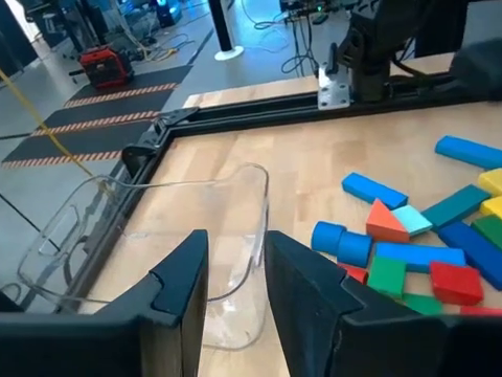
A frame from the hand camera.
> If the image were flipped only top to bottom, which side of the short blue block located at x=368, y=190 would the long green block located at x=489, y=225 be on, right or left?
Right
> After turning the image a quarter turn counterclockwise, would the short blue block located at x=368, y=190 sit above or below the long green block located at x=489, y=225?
Below
